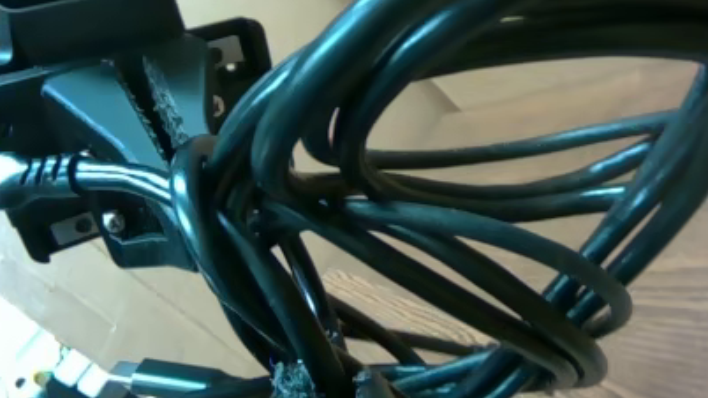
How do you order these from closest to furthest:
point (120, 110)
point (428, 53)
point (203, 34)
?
point (428, 53)
point (120, 110)
point (203, 34)

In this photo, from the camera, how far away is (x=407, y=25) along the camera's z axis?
7.2 cm

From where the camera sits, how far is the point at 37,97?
0.171 m

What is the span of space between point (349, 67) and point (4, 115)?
0.461 ft

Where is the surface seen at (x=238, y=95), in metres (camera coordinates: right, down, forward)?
(-0.043, -0.038, 0.210)

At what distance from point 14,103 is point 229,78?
0.070 meters

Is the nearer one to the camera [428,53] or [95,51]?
[428,53]

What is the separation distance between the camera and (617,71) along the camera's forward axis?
0.733 m

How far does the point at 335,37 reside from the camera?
75 mm

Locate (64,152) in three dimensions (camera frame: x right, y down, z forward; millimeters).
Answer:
(-93, -15, 182)

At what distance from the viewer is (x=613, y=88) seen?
28.01 inches

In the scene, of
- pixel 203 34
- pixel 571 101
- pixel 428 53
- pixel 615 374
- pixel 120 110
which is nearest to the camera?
pixel 428 53

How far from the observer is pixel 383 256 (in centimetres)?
10.2

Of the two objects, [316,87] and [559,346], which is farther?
[559,346]

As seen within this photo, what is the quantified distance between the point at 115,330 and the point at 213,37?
85.6 cm

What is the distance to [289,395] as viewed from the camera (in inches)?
3.18

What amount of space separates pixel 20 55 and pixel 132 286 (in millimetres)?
833

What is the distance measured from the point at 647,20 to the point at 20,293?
0.997 metres

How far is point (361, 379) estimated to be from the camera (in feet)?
0.284

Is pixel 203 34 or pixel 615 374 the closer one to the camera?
pixel 203 34

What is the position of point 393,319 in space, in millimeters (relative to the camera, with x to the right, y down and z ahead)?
(51, 156, 748)

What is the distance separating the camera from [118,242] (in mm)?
180

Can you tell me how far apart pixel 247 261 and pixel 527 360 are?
0.212ft
